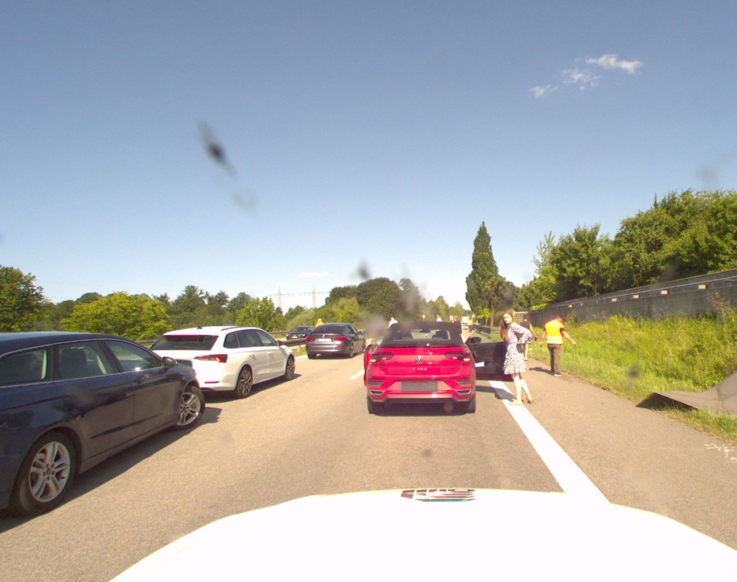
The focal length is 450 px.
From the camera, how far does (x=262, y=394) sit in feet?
32.7

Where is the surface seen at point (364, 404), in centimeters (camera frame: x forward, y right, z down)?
(842, -1, 209)

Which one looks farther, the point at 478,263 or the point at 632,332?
the point at 478,263

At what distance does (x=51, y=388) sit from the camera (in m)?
4.29

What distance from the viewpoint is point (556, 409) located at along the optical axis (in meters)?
7.11

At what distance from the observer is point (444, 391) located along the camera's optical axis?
22.0 feet

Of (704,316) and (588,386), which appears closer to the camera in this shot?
(588,386)

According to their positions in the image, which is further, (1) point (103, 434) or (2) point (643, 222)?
(2) point (643, 222)

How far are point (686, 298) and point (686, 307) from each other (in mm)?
284

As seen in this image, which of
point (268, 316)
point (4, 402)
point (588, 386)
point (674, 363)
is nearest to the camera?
point (4, 402)

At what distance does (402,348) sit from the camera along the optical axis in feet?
23.0

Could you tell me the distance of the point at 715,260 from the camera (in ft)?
48.3

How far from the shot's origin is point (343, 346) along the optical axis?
18.4m

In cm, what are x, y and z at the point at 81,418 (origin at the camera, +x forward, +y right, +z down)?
(451, -257, 117)

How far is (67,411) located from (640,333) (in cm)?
1658

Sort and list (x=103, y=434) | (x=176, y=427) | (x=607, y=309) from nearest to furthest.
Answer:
1. (x=103, y=434)
2. (x=176, y=427)
3. (x=607, y=309)

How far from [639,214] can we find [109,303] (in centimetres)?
4425

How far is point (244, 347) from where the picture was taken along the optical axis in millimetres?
9832

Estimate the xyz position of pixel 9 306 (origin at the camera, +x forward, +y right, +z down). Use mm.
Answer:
(34855, -24072, 1207)

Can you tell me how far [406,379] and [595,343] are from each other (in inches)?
594

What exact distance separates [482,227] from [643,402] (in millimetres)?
58747

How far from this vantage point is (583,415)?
657cm

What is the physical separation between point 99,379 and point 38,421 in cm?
100
